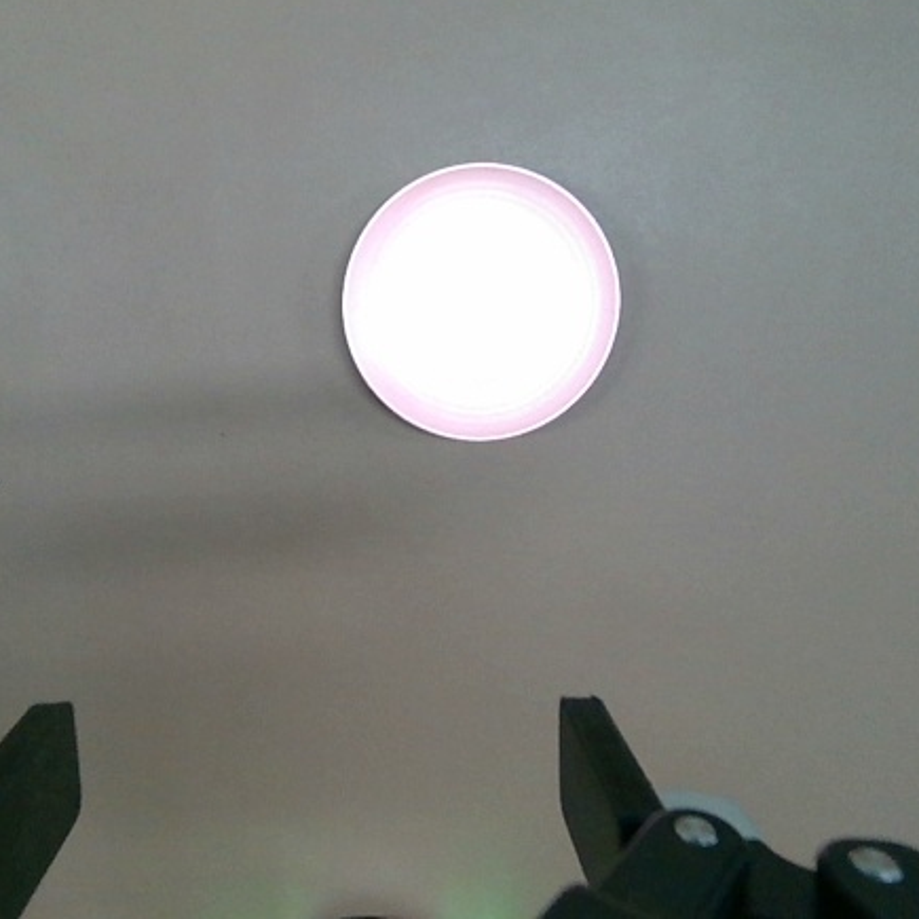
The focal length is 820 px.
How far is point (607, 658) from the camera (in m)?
0.642
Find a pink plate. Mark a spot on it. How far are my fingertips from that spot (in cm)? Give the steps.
Where the fingertips would meet: at (319, 713), depth: about 16.4 cm
Pink plate: at (482, 290), depth: about 59.1 cm
Ahead = object depth - fingertip depth = 59.1 - 16.4 = 42.7 cm
Right of the fingertips: about 9.0 cm
Down from the fingertips: about -15.0 cm
Total distance = sqrt(ahead^2 + right^2 + down^2) = sqrt(42.7^2 + 9.0^2 + (-15.0)^2) = 46.1 cm
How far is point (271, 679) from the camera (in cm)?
66.4
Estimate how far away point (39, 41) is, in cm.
59.2
